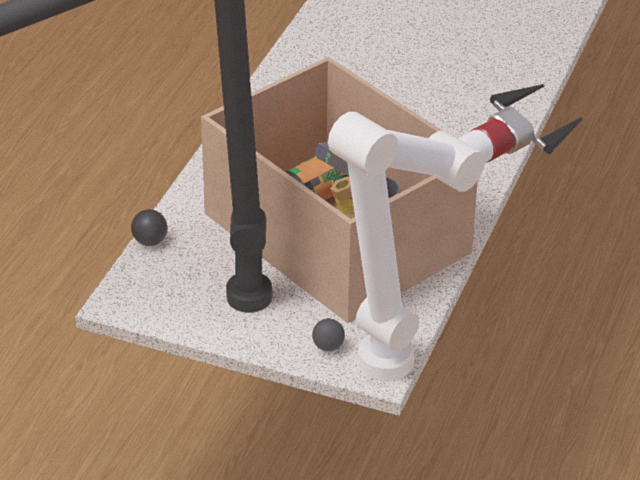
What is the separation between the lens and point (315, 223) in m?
3.25

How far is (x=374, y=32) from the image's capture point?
4023mm

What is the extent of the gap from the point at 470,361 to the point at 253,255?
1022mm

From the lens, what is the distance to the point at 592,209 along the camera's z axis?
4574 mm

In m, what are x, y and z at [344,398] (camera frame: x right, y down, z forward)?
(0.041, 0.264, 3.195)

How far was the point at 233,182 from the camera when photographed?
317.0cm

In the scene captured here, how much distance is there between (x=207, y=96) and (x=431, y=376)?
117.1cm

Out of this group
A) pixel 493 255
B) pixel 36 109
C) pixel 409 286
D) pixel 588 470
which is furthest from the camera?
pixel 36 109

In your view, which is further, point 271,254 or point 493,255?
point 493,255

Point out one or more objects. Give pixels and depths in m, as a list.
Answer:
- ball (328,334): 3.213 m

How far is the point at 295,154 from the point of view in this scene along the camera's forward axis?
11.870 feet

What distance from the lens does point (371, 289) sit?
308.2 cm

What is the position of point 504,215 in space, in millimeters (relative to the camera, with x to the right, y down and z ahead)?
(439, -58, 4553)

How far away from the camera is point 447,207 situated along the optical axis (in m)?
3.34

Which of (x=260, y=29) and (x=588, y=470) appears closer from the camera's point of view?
(x=588, y=470)

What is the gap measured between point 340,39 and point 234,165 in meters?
0.92

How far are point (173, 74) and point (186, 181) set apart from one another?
4.682 feet

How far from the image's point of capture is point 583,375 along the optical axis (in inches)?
162.35
